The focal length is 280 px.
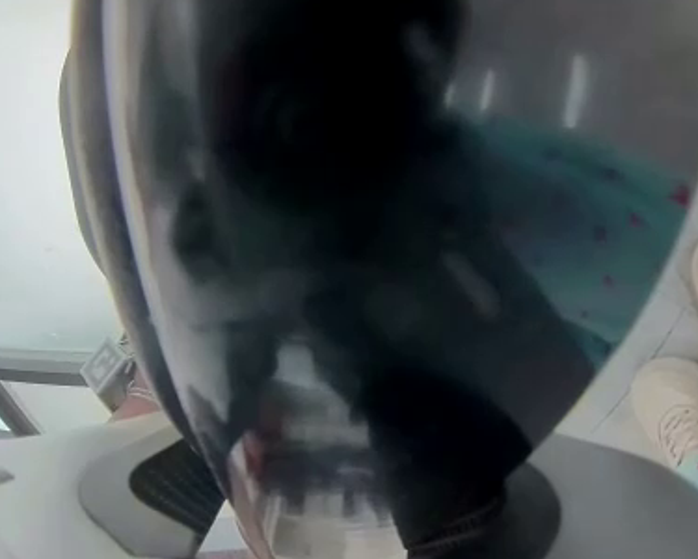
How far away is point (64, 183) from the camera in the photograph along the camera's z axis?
0.548m

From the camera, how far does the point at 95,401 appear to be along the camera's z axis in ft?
3.146

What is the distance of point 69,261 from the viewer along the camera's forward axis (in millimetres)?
658

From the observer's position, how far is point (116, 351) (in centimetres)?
28.8

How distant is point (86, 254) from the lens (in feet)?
2.197

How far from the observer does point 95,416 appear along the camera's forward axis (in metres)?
1.006
